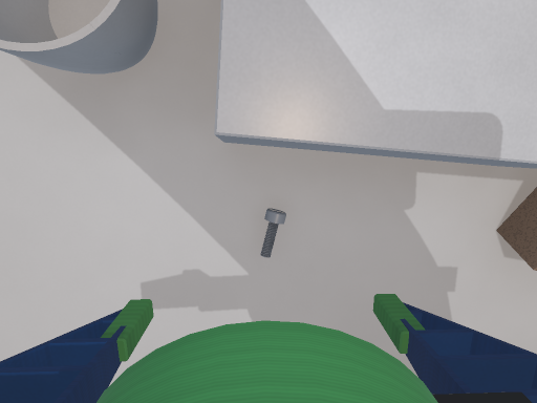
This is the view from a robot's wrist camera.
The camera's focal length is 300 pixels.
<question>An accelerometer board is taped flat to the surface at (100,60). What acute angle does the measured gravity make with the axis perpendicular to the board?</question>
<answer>About 86 deg.</answer>
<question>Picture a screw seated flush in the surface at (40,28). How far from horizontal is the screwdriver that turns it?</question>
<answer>About 15 deg.</answer>
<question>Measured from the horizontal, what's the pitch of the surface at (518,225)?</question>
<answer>About 90 deg.</answer>
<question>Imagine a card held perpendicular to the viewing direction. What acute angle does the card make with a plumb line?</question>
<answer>About 78 deg.</answer>
